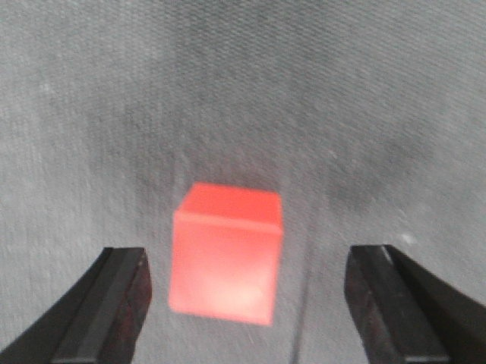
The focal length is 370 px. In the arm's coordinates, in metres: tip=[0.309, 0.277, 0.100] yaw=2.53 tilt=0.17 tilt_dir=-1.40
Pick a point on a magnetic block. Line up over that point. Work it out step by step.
Magnetic block: pixel (228, 229)
Spot straight below the gripper: (243, 262)
Gap right in the image ≈ -0.005 m
Gap up in the image ≈ 0.014 m
Image right, in the arm's axes = (cos(yaw), sin(yaw)) = (cos(2.53), sin(2.53)) = (-0.819, 0.574)
Image up, in the arm's axes = (-sin(yaw), cos(yaw)) = (-0.574, -0.819)
Move = gap right × image right + gap up × image up = -0.005 × (-0.819, 0.574) + 0.014 × (-0.574, -0.819) = (-0.004, -0.014) m
New position = tip + move = (0.309, 0.277) + (-0.004, -0.014) = (0.305, 0.263) m
Distance to move = √((-0.004)² + (-0.014)²) = 0.015 m
Already lined up (within 0.02 m)? 0.015 < 0.02, so yes
